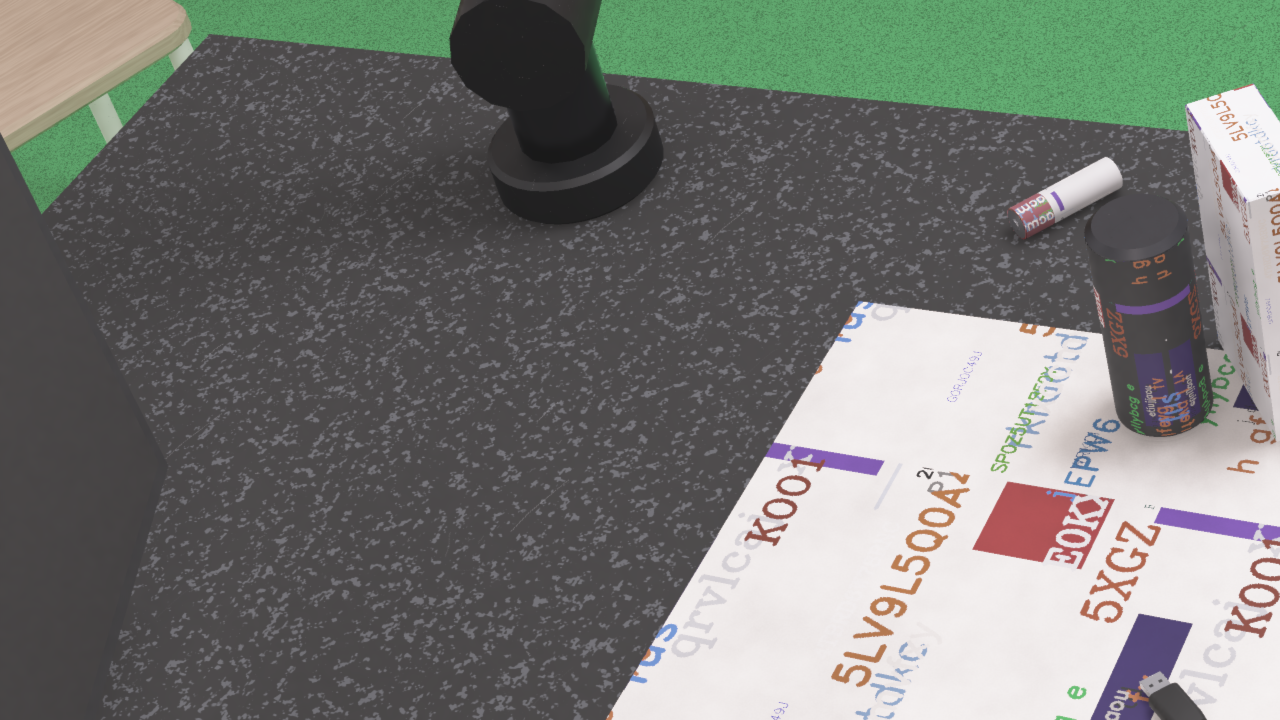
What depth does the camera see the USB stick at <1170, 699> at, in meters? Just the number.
1.28
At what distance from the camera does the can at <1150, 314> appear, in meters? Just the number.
1.37
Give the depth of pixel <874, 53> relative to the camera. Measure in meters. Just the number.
3.35
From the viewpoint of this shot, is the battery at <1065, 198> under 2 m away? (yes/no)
yes
